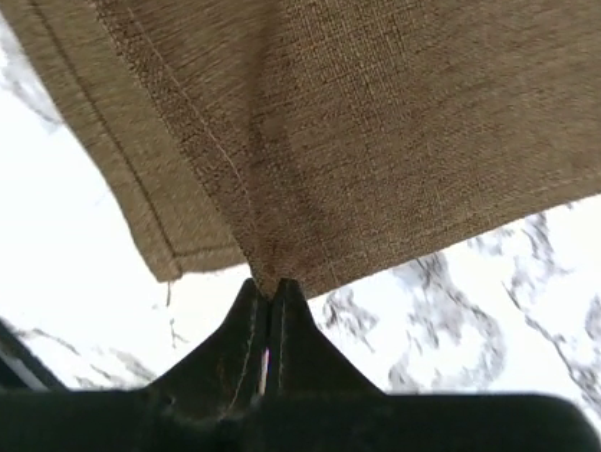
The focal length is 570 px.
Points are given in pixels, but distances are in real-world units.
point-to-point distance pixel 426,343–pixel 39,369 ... 156 millimeters
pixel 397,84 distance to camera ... 156 millimeters
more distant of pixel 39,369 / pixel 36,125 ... Pixel 39,369
